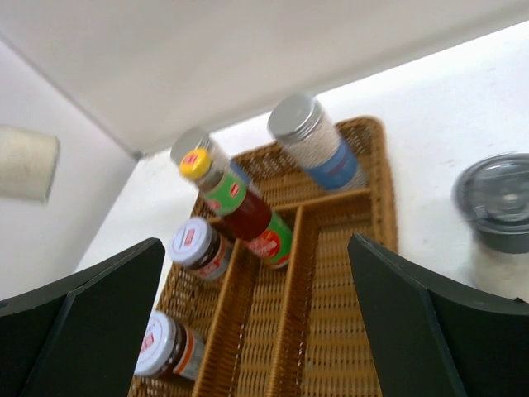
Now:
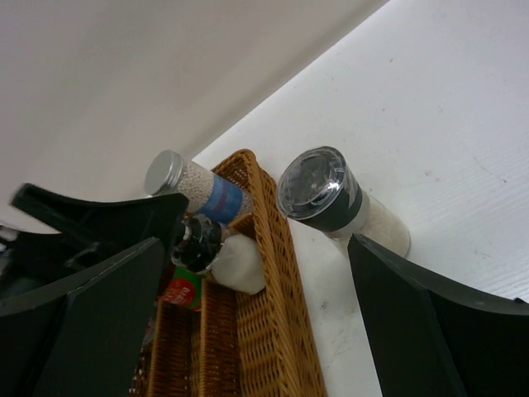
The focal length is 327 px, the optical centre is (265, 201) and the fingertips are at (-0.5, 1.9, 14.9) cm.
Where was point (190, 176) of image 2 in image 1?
[323, 129]
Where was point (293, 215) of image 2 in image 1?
[480, 221]
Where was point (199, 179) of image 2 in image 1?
[330, 135]
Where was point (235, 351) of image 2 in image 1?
[306, 322]
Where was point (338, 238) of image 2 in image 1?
[494, 259]
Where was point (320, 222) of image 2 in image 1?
[502, 238]
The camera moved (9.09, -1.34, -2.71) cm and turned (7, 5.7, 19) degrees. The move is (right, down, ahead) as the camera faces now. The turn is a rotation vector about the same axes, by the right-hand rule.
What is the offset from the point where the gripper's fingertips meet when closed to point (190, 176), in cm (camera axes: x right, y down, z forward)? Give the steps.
In image 1: (323, 129)
Lens distortion: small
Corrected for the turn = (323, 129) rotated by (-7, -5.7, -19) degrees = (270, 161)
Shift in x = 270 - 190 = 80 px
Pixels from centre = 270 - 265 = 5 px
Depth = (focal length · move right - pixels from centre · move ahead) / shift = (327 · 9.09 - 5 · (-2.71)) / 80 = (2972.43 - (-13.55)) / 80 = 2985.98 / 80 = 37.3 cm
Right of the camera = (x - centre x) · depth / focal length = (190 - 265) · 37.3 / 327 = -8.6 cm
Down from the camera = (y - centre y) · depth / focal length = (176 - 201) · 37.3 / 327 = -2.9 cm
Offset = (right, down, depth) - fingertips = (-8.6, -2.9, 37.3) - (-0.5, 1.9, 14.9) = (-8.1, -4.8, 22.4) cm
Between the fingers? no
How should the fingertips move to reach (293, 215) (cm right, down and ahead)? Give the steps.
In image 1: (480, 221)
Lens distortion: small
Corrected for the turn = (480, 221) rotated by (-7, -5.7, -19) degrees = (438, 196)
Shift in x = 438 - 293 = 145 px
Pixels from centre = 438 - 265 = 173 px
Depth = (focal length · move right - pixels from centre · move ahead) / shift = (327 · 9.09 - 173 · (-2.71)) / 145 = (2972.43 - (-468.83)) / 145 = 3441.26 / 145 = 23.7 cm
Right of the camera = (x - centre x) · depth / focal length = (293 - 265) · 23.7 / 327 = 2.0 cm
Down from the camera = (y - centre y) · depth / focal length = (215 - 201) · 23.7 / 327 = 1.0 cm
Offset = (right, down, depth) - fingertips = (2.0, 1.0, 23.7) - (-0.5, 1.9, 14.9) = (2.5, -0.9, 8.8) cm
Between the fingers? no
